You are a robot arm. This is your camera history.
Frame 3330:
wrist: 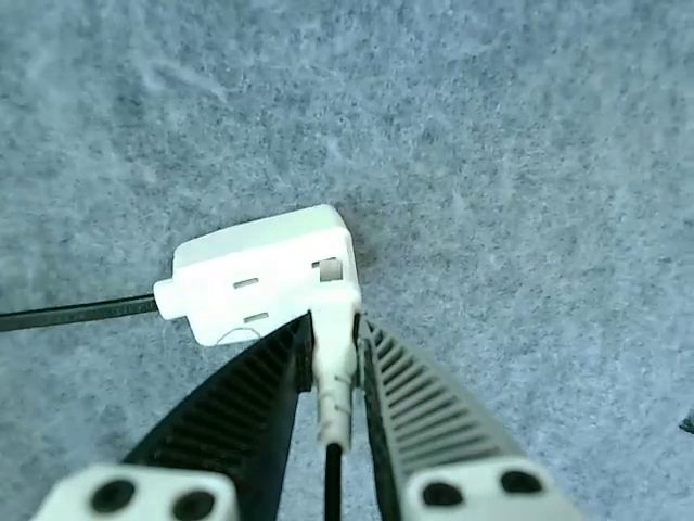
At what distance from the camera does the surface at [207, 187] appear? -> Looks like 0.137 metres.
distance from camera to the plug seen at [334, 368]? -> 0.118 metres, roughly.
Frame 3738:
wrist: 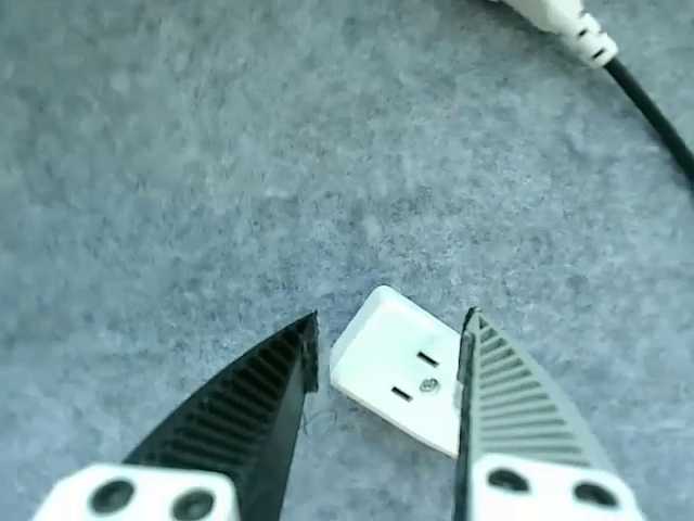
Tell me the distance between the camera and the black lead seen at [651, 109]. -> Approximately 0.142 metres.
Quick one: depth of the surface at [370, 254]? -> Depth: 0.152 metres.
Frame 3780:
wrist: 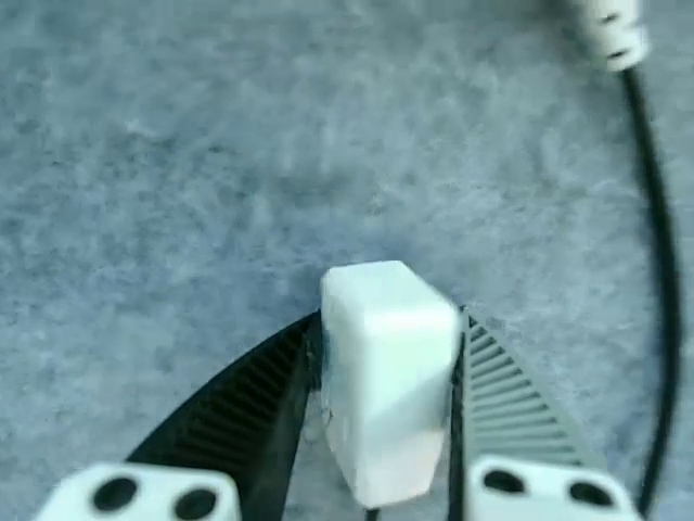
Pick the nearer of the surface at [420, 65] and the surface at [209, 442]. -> The nearer one is the surface at [209, 442].
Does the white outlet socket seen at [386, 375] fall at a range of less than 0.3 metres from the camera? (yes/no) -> Yes
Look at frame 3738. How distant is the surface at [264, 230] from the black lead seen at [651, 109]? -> approx 0.120 metres
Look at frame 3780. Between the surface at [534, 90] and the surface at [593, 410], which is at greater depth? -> The surface at [593, 410] lies farther out.
